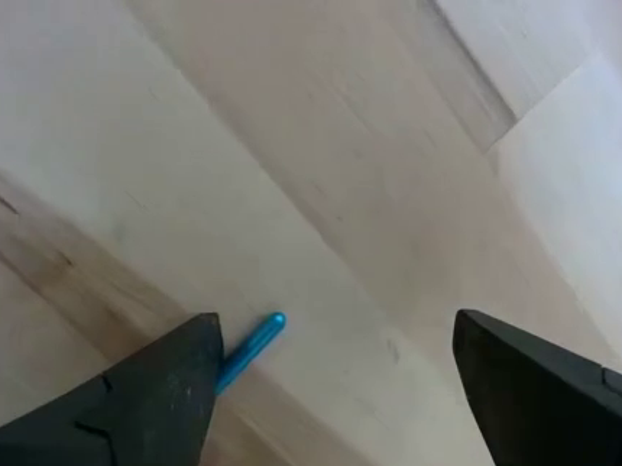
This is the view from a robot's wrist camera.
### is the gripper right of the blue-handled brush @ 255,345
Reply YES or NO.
YES.

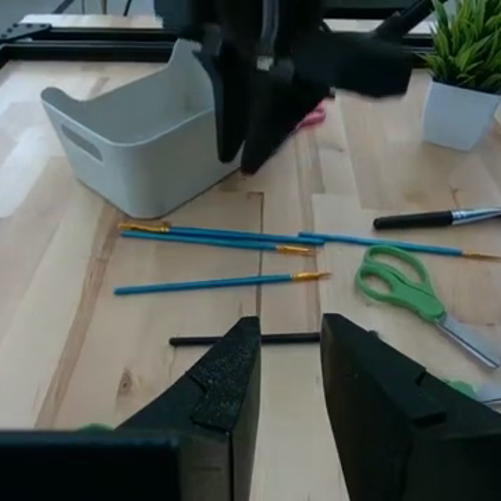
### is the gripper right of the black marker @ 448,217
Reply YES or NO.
NO.

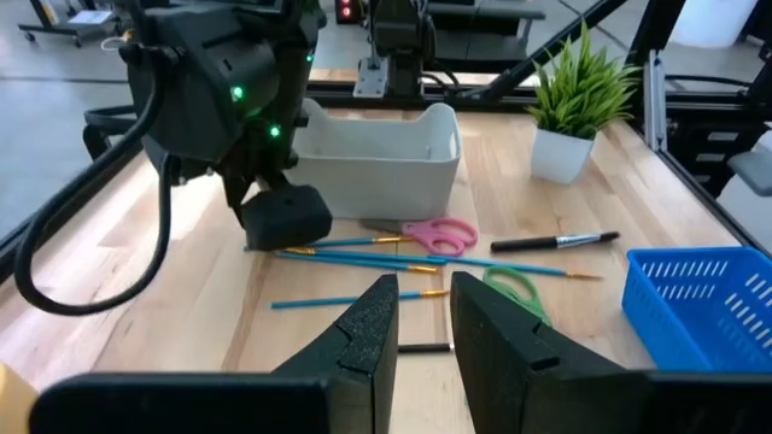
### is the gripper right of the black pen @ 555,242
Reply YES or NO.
NO.

